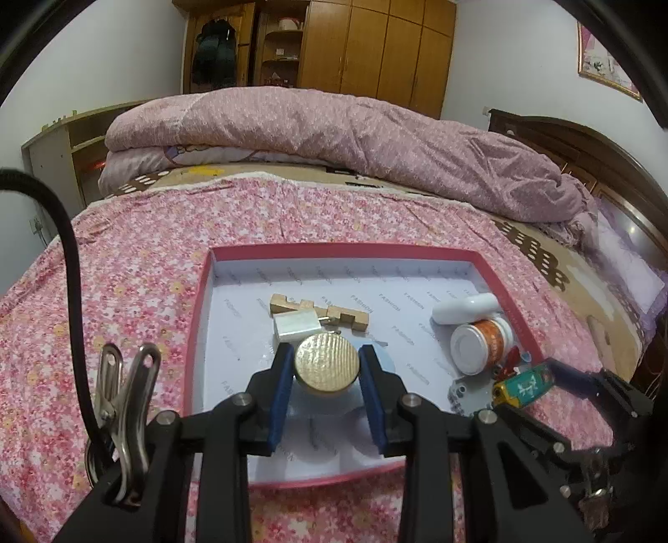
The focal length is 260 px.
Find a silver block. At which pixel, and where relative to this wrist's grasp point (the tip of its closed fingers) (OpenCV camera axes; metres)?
(294, 326), offset (-0.018, -0.009, 0.029)

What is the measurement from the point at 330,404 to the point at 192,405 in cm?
8.0

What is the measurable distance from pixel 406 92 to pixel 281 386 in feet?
10.088

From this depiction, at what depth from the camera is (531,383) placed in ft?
0.364

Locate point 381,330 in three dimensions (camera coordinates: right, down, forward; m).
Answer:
(0.047, 0.036, 0.199)

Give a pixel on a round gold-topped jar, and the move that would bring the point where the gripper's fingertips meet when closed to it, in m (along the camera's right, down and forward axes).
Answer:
[327, 364], offset (0.002, 0.000, -0.020)

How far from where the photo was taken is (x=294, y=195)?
1.222 ft

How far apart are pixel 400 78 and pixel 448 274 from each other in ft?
9.415

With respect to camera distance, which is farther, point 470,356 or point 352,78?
point 352,78

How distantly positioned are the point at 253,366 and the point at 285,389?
7.8 cm

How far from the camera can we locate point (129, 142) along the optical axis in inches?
18.41

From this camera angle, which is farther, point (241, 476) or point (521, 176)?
point (521, 176)

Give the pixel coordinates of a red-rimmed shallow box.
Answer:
(201, 301)

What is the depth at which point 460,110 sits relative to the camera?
1.918 meters

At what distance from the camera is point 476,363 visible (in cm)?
16.1

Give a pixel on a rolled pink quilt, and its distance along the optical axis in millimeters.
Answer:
(334, 138), 537 millimeters

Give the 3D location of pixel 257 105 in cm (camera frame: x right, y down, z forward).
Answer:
(-16.8, -45.5, 51.7)

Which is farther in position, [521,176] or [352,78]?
[352,78]

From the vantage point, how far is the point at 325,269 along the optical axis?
231 millimetres

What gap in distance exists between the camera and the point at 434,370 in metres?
0.180

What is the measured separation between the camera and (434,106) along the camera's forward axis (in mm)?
2212
